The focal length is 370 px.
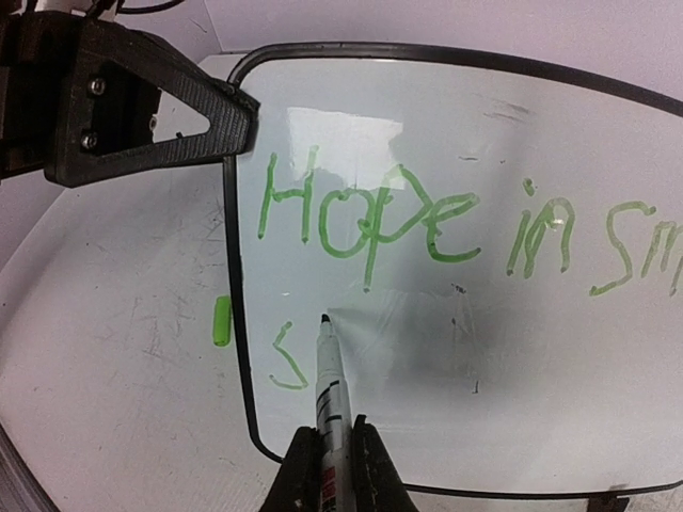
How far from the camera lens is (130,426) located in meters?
0.251

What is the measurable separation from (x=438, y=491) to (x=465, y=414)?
0.214 feet

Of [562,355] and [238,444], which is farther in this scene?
[238,444]

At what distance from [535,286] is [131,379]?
30.9 cm

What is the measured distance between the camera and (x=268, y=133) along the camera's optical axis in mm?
129

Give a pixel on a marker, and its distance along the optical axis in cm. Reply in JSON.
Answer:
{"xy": [329, 373], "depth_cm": 11.1}

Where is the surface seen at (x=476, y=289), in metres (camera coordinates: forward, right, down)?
(0.129, 0.053, 0.012)

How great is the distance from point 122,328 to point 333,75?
0.307 m

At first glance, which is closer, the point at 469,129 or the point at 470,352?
the point at 469,129

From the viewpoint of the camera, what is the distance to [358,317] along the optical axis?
0.145 metres

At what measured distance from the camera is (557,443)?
14.3 cm

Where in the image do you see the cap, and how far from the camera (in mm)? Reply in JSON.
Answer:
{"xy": [222, 320], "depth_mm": 293}

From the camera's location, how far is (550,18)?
0.374 meters

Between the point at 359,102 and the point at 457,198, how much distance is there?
0.047m

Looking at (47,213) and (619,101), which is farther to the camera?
(47,213)

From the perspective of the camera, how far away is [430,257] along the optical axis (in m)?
0.129

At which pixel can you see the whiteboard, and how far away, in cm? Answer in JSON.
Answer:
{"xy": [480, 352], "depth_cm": 13.7}

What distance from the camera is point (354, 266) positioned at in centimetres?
13.8

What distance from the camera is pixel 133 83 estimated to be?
0.425 feet

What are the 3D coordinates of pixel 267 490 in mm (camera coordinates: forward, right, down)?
(213, -45, 158)
